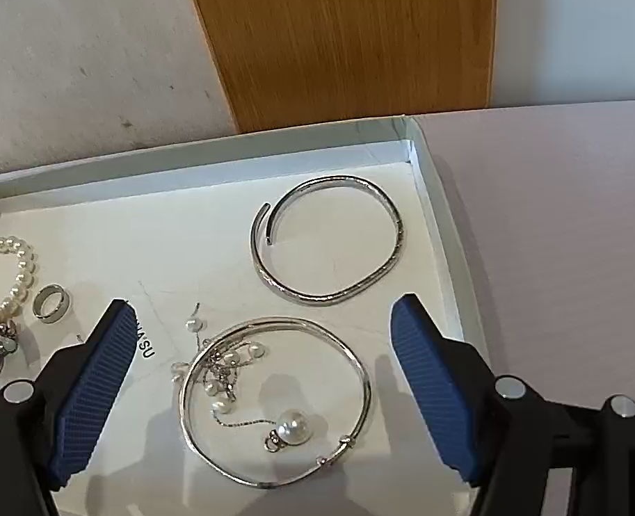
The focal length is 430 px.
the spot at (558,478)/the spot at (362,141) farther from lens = The spot at (362,141).
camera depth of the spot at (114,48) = 220 mm.
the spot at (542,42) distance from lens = 216 mm.
